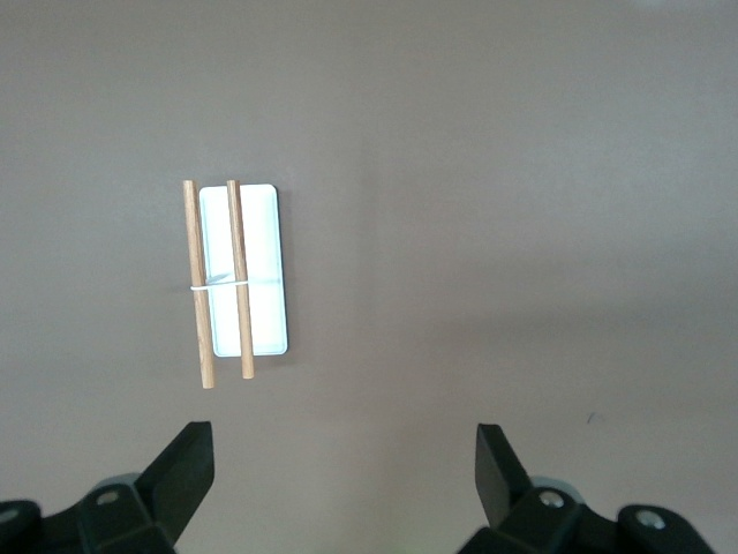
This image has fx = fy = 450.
Given 300 mm, is the point at <649, 184> nearer the camera than that? (Y/N) N
does the point at <257, 64> sit further than 280 mm away from the lens
(Y/N) Y
Can you tell how far the point at <358, 81> is from the camera? Reply in plain English. That's 608 mm.
Camera distance of the point at <546, 440>? Reply in plain English. I'd say 675 mm.
Would the point at <123, 204> be more than 1000 mm from the camera in this shot? (Y/N) N
If I'm looking through this camera, how far away is the point at <370, 509>? Reply in plain English. The camera is 686 mm from the point at <370, 509>.
